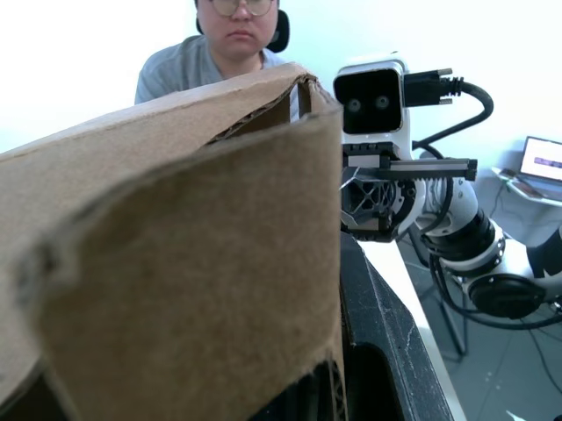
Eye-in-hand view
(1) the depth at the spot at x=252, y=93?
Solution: 7.1 cm
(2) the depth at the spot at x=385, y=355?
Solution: 5.8 cm
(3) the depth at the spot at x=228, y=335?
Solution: 6.1 cm
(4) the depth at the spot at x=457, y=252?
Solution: 33.7 cm
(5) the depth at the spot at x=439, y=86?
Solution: 19.4 cm
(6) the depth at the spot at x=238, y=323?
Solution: 6.2 cm
